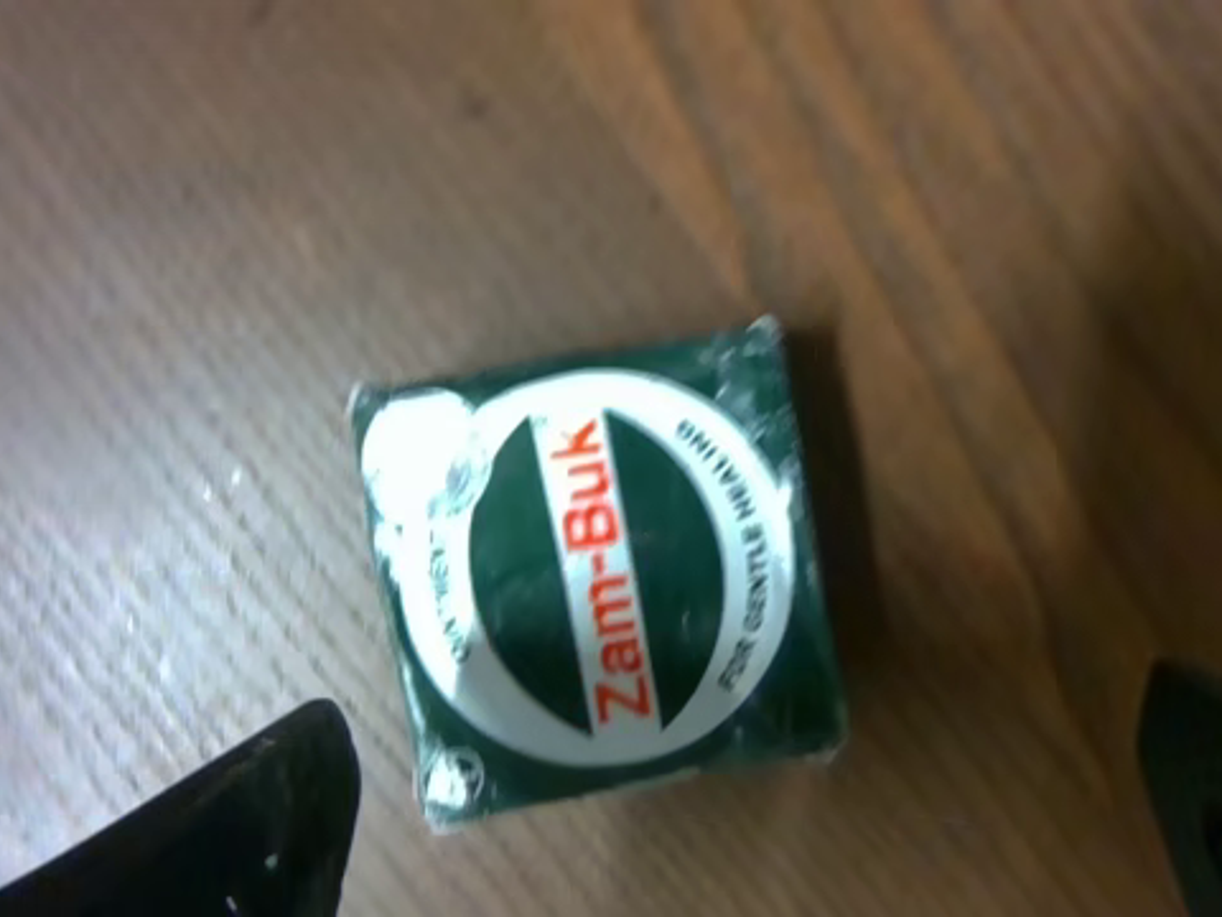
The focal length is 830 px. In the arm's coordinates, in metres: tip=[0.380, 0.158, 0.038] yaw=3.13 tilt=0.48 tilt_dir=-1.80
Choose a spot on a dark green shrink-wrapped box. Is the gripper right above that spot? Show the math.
Dark green shrink-wrapped box: at (586, 480)
Going straight down, the gripper lands at: (705, 706)
Offset right in the picture ≈ -0.017 m
Offset up in the picture ≈ 0.032 m
Picture right, in the arm's axes = (cos(yaw), sin(yaw)) = (cos(3.13), sin(3.13)) = (-1.000, 0.012)
Picture up, in the arm's axes = (-sin(yaw), cos(yaw)) = (-0.012, -1.000)
Move = offset right × picture right + offset up × picture up = -0.017 × (-1.000, 0.012) + 0.032 × (-0.012, -1.000) = (0.017, -0.032) m
New position = tip + move = (0.380, 0.158) + (0.017, -0.032) = (0.397, 0.126) m
Distance to move = √(0.017² + (-0.032)²) = 0.036 m
Lined up (within 0.02 m)? 0.036 ≥ 0.02, so no
